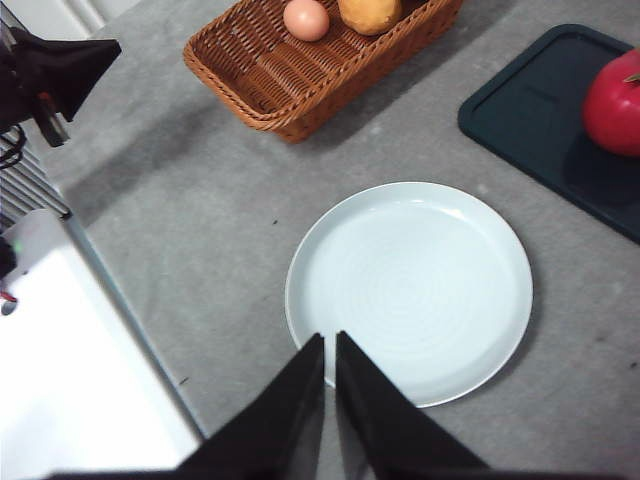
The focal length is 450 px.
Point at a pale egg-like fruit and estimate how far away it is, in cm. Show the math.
Location: (305, 17)
Opposite edges: (284, 21), (329, 21)
Apparent size = 329 - 284 = 45 px
Actual size ~ 5.0 cm
Depth = focal length * actual size / apparent size = 450 * 5.0 / 45 = 50.0 cm
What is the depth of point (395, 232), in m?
0.383
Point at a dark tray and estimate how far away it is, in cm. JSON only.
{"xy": [523, 115], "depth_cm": 40.7}
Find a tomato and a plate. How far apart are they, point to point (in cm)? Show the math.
Tomato: at (612, 102), depth ~ 32.5 cm
Plate: at (412, 267), depth ~ 36.5 cm
Difference in the image plane ~ 18.2 cm
Depth difference = 36.5 - 32.5 = 4.0 cm
Total distance = sqrt(difference in the image plane**2 + depth difference**2) = sqrt(18.2**2 + 4.0**2) = 18.6 cm
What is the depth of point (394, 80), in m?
0.473
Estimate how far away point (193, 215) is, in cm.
45.5
